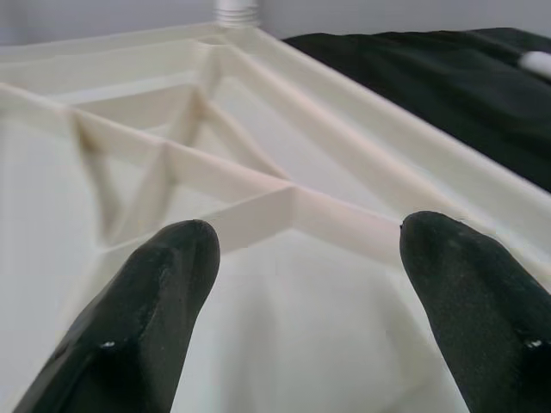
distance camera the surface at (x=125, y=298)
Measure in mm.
About 60 mm
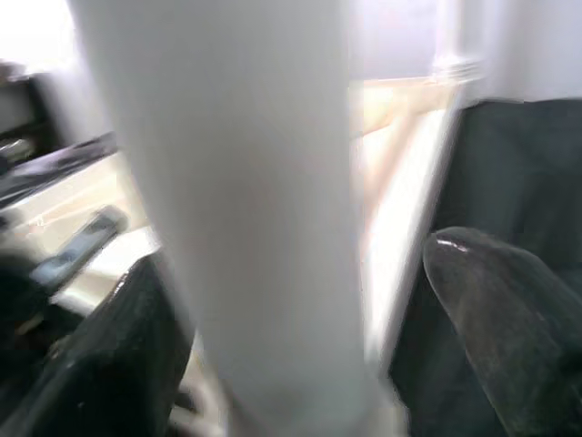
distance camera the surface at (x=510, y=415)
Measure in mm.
About 67 mm
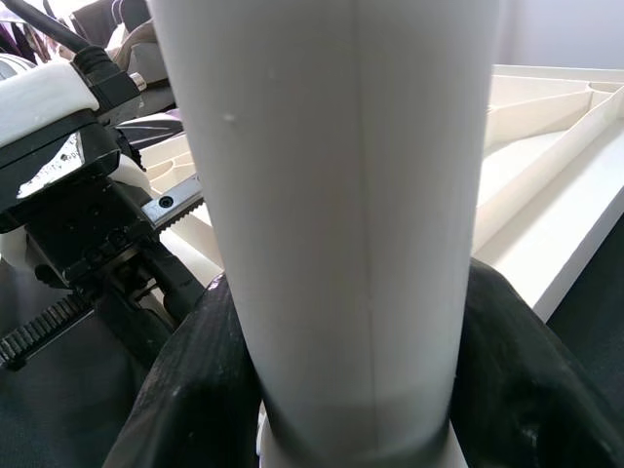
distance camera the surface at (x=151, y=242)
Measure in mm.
About 150 mm
